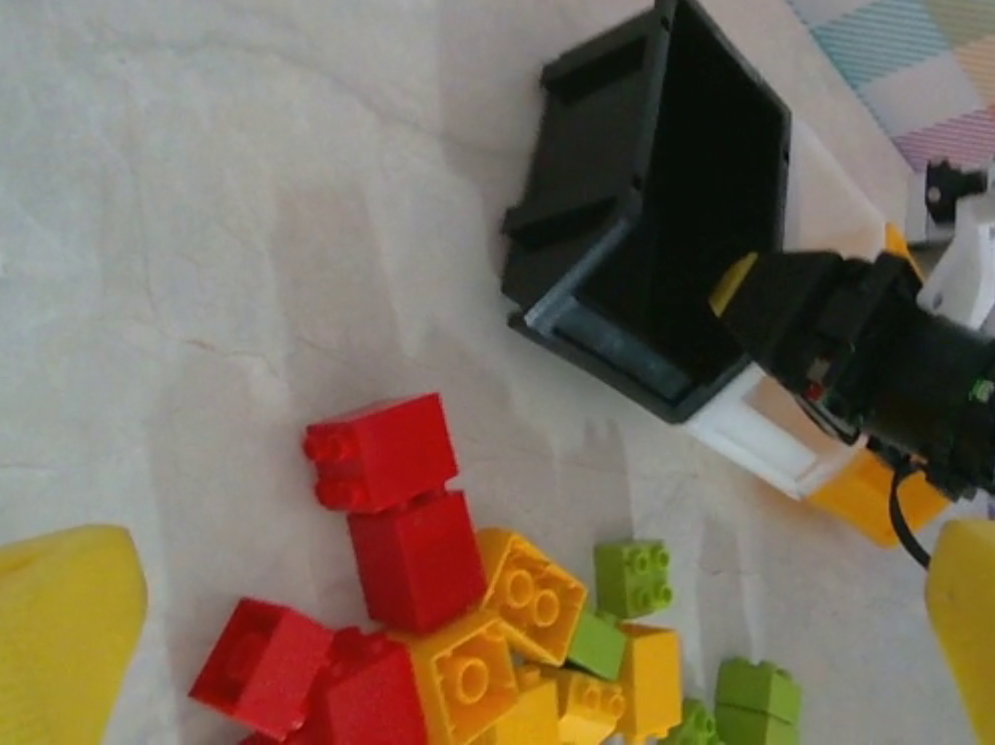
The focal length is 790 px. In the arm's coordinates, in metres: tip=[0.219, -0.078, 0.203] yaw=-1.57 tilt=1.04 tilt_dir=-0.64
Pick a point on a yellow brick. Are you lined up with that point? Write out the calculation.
Yellow brick: at (535, 595)
Spot straight below the gripper: (51, 538)
Offset right in the image ≈ 0.164 m
Offset up in the image ≈ -0.025 m
Image right, in the arm's axes = (cos(yaw), sin(yaw)) = (cos(-1.57), sin(-1.57)) = (0.001, -1.000)
Image up, in the arm's axes = (-sin(yaw), cos(yaw)) = (1.000, 0.001)
Move = offset right · image right + offset up · image up = 0.164 · (0.001, -1.000) + (-0.025) · (1.000, 0.001) = (-0.025, -0.164) m
New position = tip + move = (0.219, -0.078) + (-0.025, -0.164) = (0.194, -0.242) m
Distance to move = √((-0.025)² + (-0.164)²) = 0.166 m
Lined up (within 0.02 m)? 0.166 ≥ 0.02, so no
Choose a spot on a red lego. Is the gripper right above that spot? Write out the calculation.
Red lego: at (381, 455)
Spot straight below the gripper: (51, 538)
Offset right in the image ≈ 0.088 m
Offset up in the image ≈ 0.025 m
Image right, in the arm's axes = (cos(yaw), sin(yaw)) = (cos(-1.57), sin(-1.57)) = (0.001, -1.000)
Image up, in the arm's axes = (-sin(yaw), cos(yaw)) = (1.000, 0.001)
Move = offset right · image right + offset up · image up = 0.088 · (0.001, -1.000) + 0.025 · (1.000, 0.001) = (0.025, -0.088) m
New position = tip + move = (0.219, -0.078) + (0.025, -0.088) = (0.244, -0.166) m
Distance to move = √(0.025² + (-0.088)²) = 0.091 m
Lined up (within 0.02 m)? 0.091 ≥ 0.02, so no
